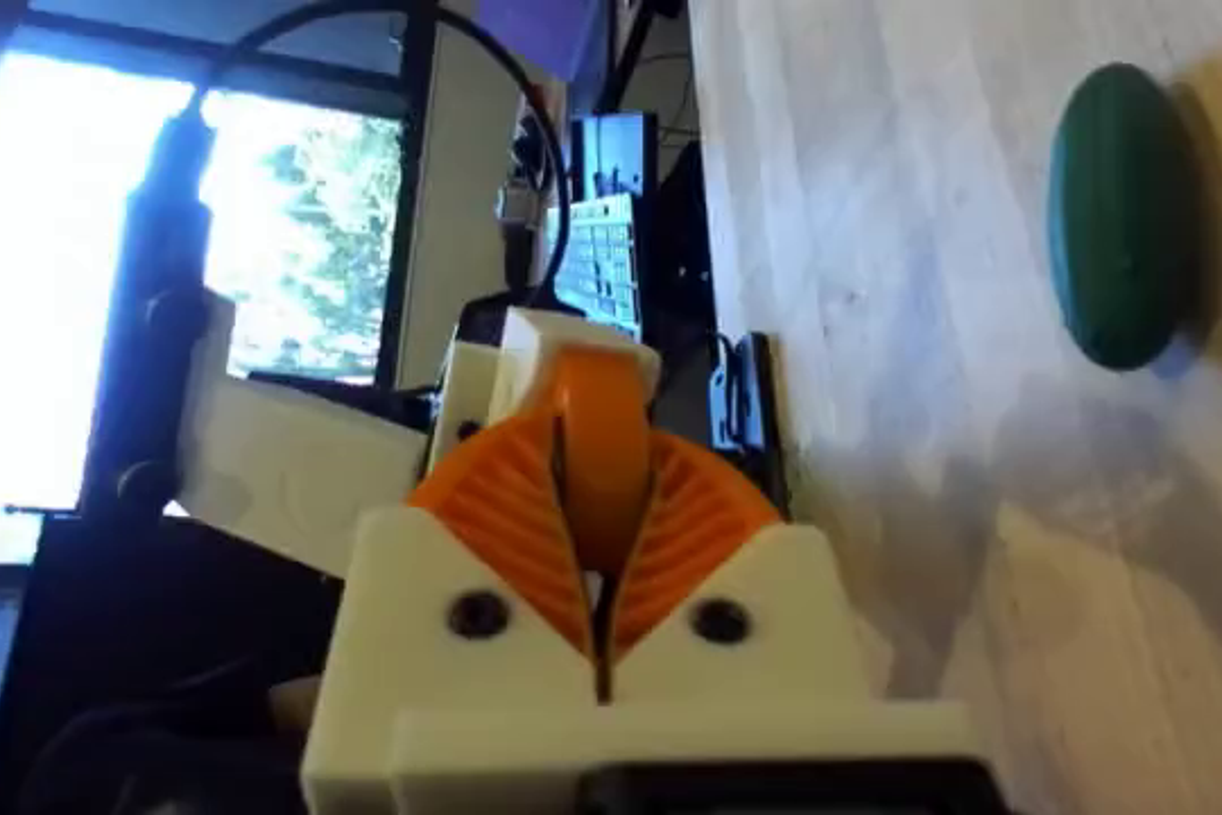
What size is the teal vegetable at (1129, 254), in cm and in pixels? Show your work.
Actual size: about 8.7 cm
Edge pixels: (1129, 64), (1129, 370)
Size in the image = 370 - 64 = 306 px
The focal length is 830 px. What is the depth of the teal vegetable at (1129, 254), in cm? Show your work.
Distance from the camera = focal length * actual size / size in the image = 830 * 8.7 / 306 = 23.6 cm
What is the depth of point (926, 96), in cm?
35.8
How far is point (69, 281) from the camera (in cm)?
249.6
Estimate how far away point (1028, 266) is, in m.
0.287
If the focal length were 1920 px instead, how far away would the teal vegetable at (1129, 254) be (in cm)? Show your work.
Distance from the camera = focal length * actual size / size in the image = 1920 * 8.7 / 306 = 54.6 cm
